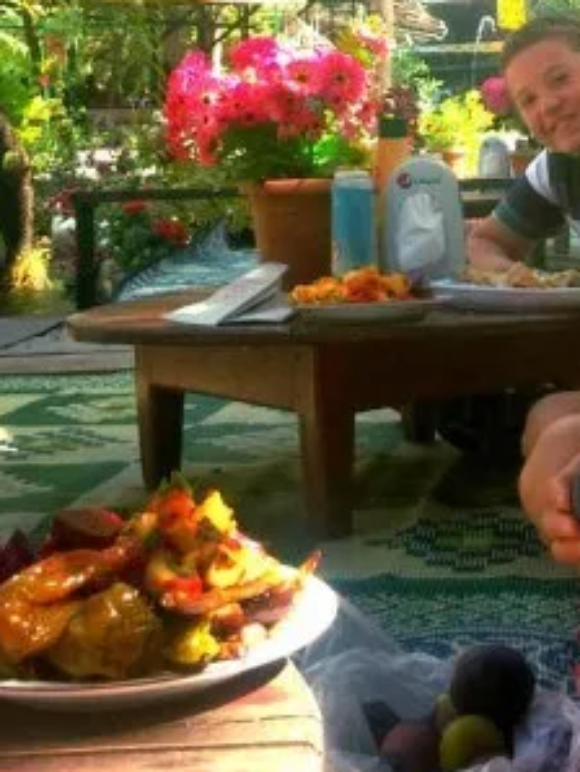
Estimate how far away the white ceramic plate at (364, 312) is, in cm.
391.6
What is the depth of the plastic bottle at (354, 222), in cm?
435.5
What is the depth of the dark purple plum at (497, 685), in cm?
234.0
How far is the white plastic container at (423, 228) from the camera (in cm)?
441.8
